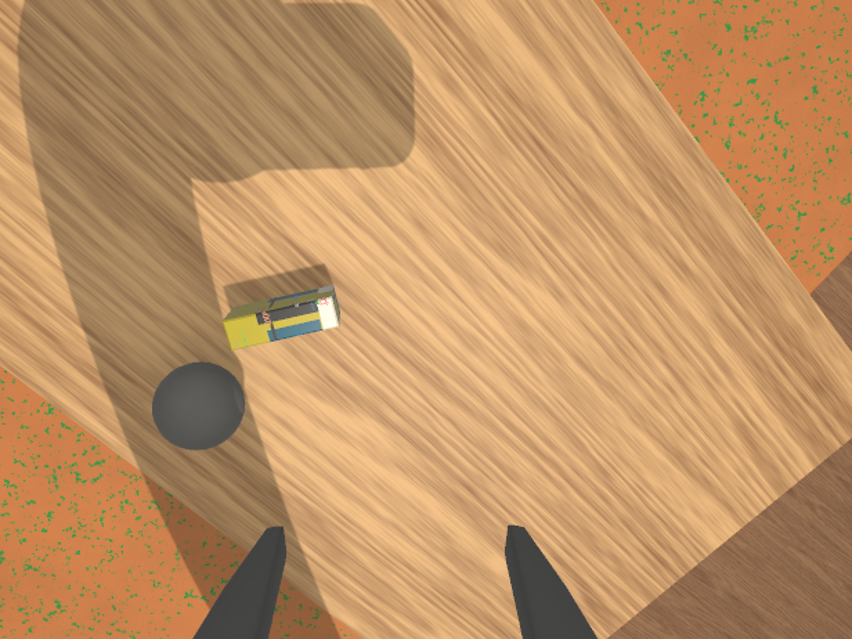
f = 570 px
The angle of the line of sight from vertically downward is 17°.
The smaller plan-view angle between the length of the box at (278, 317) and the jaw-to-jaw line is 12°.
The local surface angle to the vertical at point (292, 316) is 90°.
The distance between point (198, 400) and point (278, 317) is 5.2 cm.
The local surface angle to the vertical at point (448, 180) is 90°.
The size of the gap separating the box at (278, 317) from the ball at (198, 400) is 1.4 cm.
